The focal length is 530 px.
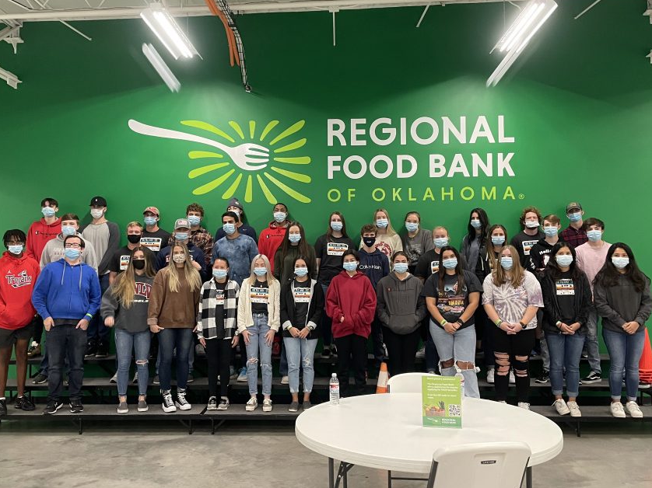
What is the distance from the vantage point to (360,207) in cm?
667

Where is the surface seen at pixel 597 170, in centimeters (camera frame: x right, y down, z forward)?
(337, -91, 657)

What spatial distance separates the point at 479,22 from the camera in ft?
22.0

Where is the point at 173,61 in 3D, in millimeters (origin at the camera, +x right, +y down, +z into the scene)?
(-1990, -2374, 6828)

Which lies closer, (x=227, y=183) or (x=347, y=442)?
(x=347, y=442)

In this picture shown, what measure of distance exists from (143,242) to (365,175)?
2851mm

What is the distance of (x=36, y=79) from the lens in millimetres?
6849

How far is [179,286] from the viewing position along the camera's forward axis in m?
5.40

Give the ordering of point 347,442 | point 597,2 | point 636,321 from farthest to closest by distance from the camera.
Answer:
1. point 597,2
2. point 636,321
3. point 347,442

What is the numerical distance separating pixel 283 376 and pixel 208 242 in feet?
6.10

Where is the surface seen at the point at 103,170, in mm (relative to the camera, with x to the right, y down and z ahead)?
(-2868, -949, 6768)

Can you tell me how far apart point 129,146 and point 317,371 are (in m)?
3.72

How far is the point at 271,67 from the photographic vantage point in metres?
6.77

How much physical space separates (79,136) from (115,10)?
1.96m

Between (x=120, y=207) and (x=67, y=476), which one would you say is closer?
(x=67, y=476)

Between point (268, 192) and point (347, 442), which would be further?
point (268, 192)

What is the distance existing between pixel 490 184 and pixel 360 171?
163cm

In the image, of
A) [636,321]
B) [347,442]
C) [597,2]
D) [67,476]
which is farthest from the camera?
[597,2]

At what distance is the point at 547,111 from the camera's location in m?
6.64

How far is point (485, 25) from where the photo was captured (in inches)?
263

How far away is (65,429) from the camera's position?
216 inches

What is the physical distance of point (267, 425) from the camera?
5570 mm

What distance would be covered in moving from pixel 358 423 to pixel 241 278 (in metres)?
3.36
